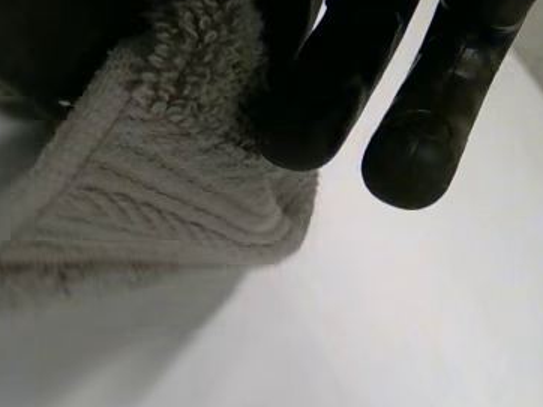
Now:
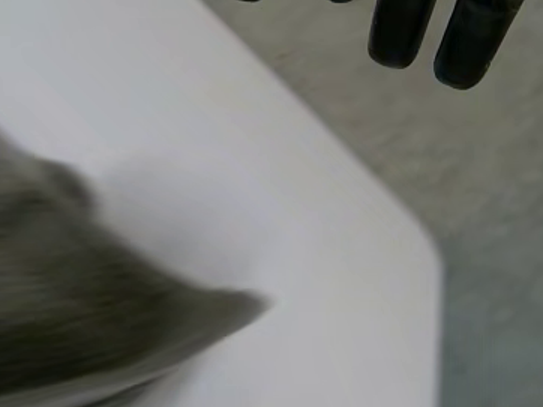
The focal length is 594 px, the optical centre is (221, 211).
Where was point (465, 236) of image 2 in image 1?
out of view
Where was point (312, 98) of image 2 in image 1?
out of view
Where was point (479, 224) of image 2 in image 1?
out of view
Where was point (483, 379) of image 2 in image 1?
out of view
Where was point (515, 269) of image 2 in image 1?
out of view
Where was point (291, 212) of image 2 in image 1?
out of view
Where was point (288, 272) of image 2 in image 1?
out of view
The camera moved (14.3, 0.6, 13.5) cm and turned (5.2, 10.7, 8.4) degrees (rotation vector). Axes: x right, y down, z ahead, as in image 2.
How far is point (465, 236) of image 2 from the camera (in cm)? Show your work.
Same point in image 1: out of view, so can't triangulate
Depth ≈ 60.0 cm
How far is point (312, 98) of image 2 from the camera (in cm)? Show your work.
Same point in image 1: out of view, so can't triangulate
Depth ≈ 59.2 cm
